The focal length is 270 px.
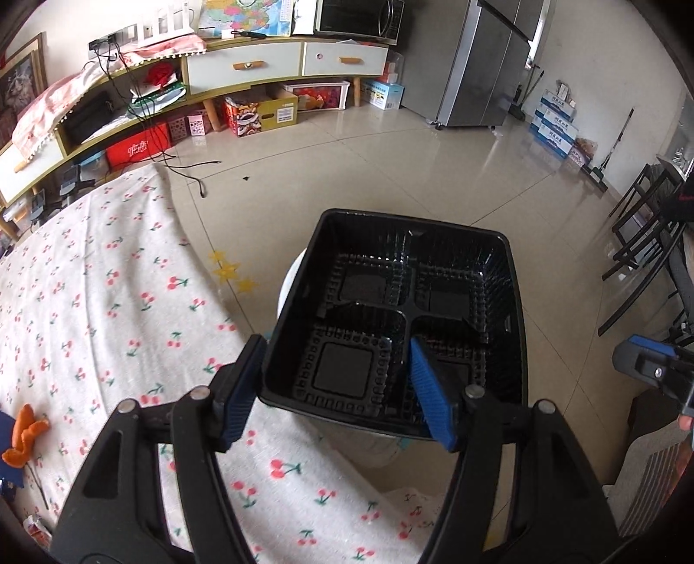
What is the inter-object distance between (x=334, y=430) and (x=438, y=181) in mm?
886

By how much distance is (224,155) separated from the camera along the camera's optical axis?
33.06 inches

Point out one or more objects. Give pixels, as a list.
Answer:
- tall grey steel refrigerator (490, 65)

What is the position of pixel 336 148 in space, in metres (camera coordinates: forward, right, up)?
(0.932, 0.002, 0.469)

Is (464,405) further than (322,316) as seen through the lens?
No

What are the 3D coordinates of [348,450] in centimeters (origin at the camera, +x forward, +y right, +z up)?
(28.2, 1.6, -22.4)

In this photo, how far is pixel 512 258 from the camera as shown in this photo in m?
0.12

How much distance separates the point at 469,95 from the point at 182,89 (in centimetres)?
136.2

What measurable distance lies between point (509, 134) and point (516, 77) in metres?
0.53

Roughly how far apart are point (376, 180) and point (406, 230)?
748 mm

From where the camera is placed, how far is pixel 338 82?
3.518 ft

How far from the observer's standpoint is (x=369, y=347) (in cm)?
12.7

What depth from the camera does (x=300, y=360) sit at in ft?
0.40

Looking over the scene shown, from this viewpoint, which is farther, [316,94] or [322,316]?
[316,94]

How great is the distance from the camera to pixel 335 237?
0.522ft

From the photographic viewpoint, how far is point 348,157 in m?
0.90

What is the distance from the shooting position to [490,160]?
1.12 metres

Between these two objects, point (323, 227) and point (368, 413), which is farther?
point (323, 227)
